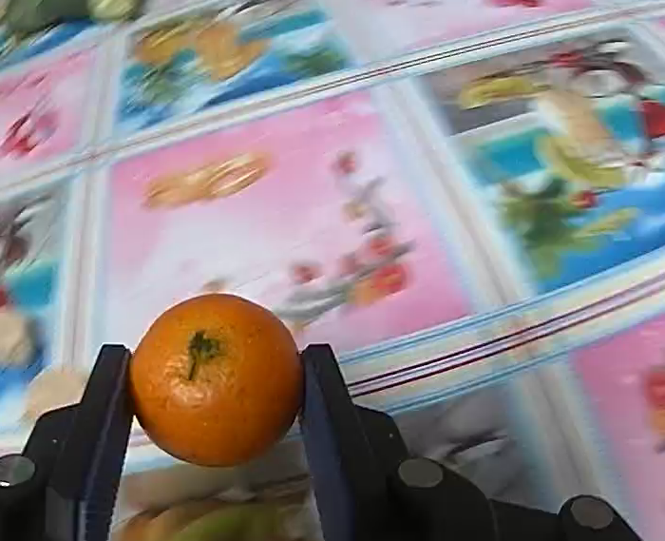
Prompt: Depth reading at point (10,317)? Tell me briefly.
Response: The estimated depth of point (10,317) from the camera is 189 mm.

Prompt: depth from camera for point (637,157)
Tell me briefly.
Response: The camera sees point (637,157) at a depth of 205 mm.

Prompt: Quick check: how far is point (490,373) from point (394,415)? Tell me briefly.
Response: The distance of point (490,373) from point (394,415) is about 30 mm.

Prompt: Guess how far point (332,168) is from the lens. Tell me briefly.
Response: In this image, the depth of point (332,168) is roughly 229 mm.

